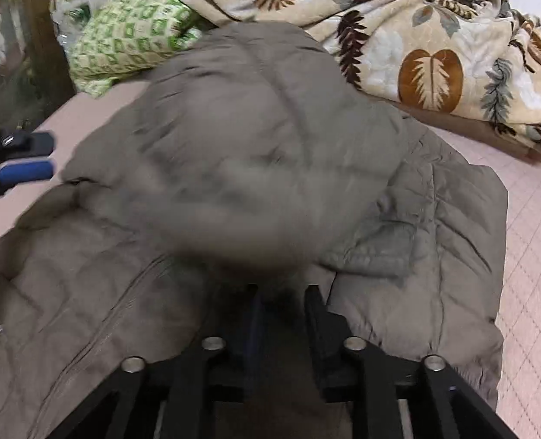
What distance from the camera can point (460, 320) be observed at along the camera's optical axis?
122 mm

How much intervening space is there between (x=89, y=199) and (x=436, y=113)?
1.622ft

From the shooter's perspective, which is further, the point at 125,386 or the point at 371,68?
the point at 371,68

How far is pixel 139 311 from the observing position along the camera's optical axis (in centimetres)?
15.9

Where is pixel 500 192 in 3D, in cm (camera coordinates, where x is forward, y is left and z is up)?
(16.5, -20.0, 2.4)

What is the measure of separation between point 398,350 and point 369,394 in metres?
0.088

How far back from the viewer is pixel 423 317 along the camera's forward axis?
12.8cm

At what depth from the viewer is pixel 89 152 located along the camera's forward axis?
236 millimetres

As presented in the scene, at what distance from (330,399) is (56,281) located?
0.232 meters

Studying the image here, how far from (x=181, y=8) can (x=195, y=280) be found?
0.505 meters

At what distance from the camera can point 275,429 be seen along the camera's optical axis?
10.6cm

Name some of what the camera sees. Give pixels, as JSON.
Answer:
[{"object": "grey jacket", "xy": [242, 150]}]

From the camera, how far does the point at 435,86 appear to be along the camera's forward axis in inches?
12.43

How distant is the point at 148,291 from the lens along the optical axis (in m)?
0.170

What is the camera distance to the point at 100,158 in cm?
22.3

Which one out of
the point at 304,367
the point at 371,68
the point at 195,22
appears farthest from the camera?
the point at 195,22

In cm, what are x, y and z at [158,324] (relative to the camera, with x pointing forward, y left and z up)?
(15.2, 7.4, -6.9)

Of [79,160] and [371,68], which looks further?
[371,68]
